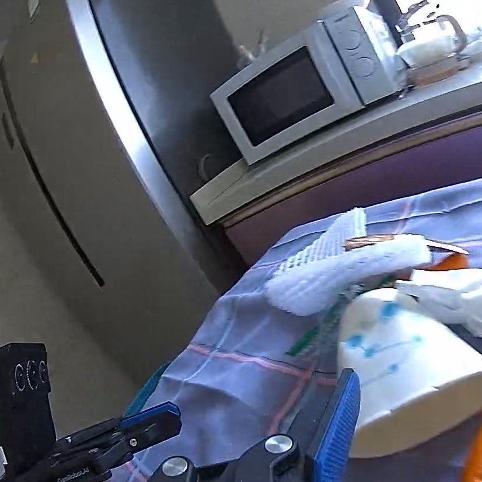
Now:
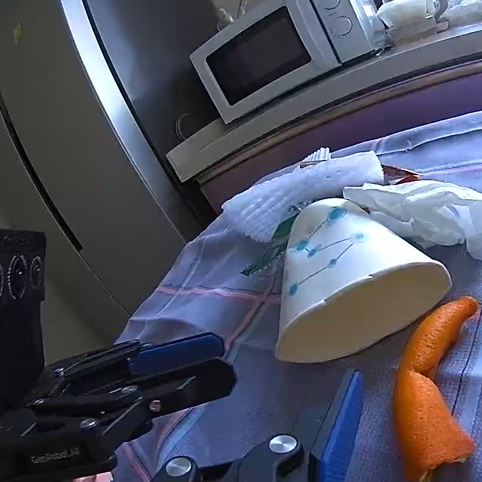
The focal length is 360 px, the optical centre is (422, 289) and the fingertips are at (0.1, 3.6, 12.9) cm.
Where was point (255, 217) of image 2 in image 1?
[299, 298]
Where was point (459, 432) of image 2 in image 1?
out of view
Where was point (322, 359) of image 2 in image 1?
[382, 454]
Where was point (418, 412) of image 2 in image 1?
out of view
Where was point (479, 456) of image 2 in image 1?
out of view
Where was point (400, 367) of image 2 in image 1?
[465, 471]
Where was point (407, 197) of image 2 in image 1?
[461, 294]
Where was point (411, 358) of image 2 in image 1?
[477, 466]
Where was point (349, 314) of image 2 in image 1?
[413, 420]
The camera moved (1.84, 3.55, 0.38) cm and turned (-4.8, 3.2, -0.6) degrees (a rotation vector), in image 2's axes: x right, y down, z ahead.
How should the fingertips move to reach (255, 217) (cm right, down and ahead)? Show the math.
Same point in image 1: (299, 298)
Lens distortion: too large to triangulate
Estimated depth ~ 22.9 cm
Right of the camera ~ -11.6 cm
Down from the camera ~ -5.1 cm
From the fingertips = (right, down, depth) - fingertips = (-11.6, -5.1, 22.9) - (0.1, 3.6, 12.9) = (-11.7, -8.7, 10.0) cm
Would the fingertips close on that exact spot? no
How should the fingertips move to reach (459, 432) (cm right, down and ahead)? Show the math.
Same point in image 1: out of view, so can't triangulate
Estimated depth ~ 11.9 cm
Right of the camera ~ 1.3 cm
Down from the camera ~ 5.0 cm
From the fingertips = (right, down, depth) - fingertips = (1.3, 5.0, 11.9) - (0.1, 3.6, 12.9) = (1.2, 1.4, -1.0) cm
Would the fingertips close on that exact spot? maybe
